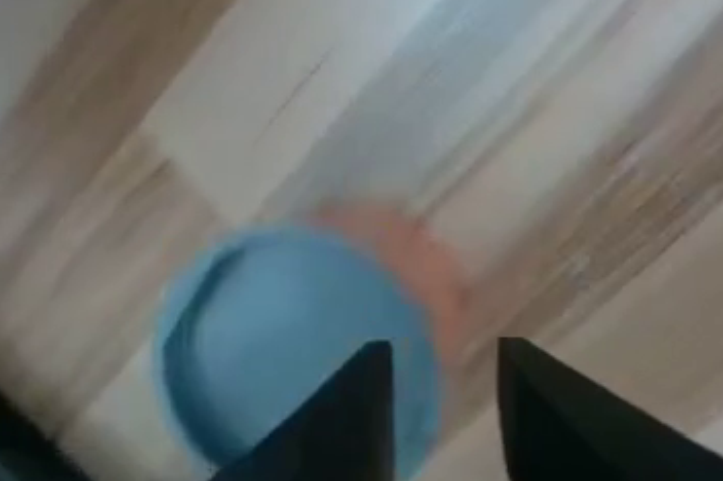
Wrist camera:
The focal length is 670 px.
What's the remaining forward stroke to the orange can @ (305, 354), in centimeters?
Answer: 2.1
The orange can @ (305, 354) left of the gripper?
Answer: Yes.
